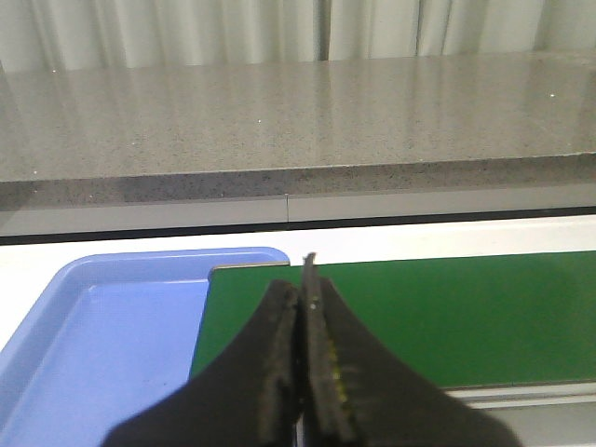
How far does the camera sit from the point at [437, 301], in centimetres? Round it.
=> From where the picture was taken, the point at [437, 301] is about 40 cm away.
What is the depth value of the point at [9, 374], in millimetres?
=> The estimated depth of the point at [9, 374] from the camera is 402 mm.
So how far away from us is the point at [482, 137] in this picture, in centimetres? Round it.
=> Seen from the camera, the point at [482, 137] lies at a depth of 66 cm.
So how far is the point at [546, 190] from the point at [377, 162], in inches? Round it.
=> A string stretched from the point at [546, 190] to the point at [377, 162] would measure 9 in.
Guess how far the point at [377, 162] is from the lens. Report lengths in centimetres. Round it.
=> From where the picture was taken, the point at [377, 162] is about 60 cm away.
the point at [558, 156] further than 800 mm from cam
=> no
